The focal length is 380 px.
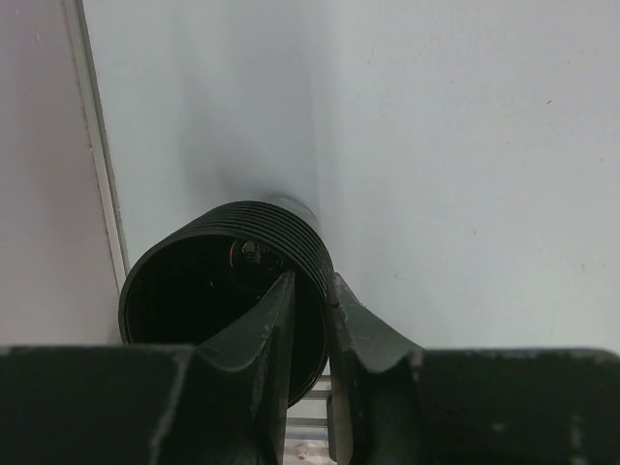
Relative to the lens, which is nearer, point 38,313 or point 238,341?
point 238,341

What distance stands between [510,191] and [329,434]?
257 millimetres

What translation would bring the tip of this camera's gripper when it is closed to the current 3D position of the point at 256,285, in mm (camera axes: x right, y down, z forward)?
(-34, 14, 91)

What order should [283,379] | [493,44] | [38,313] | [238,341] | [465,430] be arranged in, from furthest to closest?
[38,313]
[493,44]
[283,379]
[238,341]
[465,430]

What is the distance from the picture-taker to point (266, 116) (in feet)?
0.886

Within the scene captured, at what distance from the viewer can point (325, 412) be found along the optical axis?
34.0 centimetres

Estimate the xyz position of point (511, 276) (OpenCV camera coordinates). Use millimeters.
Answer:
(151, 31, 286)

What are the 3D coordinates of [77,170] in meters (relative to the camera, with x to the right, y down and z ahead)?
(-0.186, -0.052, 0.296)

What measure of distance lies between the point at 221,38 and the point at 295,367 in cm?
22.2

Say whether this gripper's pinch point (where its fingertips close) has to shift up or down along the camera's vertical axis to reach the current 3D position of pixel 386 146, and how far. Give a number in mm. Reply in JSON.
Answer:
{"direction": "up", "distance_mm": 81}

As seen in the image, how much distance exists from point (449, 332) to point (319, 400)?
130 mm

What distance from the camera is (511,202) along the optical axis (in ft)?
0.892

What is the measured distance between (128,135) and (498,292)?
30.6 centimetres

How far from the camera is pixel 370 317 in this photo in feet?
0.320

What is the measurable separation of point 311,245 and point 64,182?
0.236 m

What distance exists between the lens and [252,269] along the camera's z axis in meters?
0.239

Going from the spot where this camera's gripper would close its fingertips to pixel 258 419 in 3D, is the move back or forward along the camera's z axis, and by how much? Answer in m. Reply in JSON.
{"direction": "back", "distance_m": 0.087}

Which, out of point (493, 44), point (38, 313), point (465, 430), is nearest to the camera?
point (465, 430)

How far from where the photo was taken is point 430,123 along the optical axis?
262 mm

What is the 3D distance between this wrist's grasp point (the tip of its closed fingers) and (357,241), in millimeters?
145

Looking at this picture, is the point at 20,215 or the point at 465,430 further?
the point at 20,215

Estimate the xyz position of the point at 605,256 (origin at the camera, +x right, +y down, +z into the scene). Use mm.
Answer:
(216, 15, 276)

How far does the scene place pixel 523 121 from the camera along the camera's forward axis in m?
0.256

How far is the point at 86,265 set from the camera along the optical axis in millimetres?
313

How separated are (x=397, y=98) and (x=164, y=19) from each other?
170mm

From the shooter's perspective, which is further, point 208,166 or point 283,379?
point 208,166

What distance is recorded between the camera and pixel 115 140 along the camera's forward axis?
28.4cm
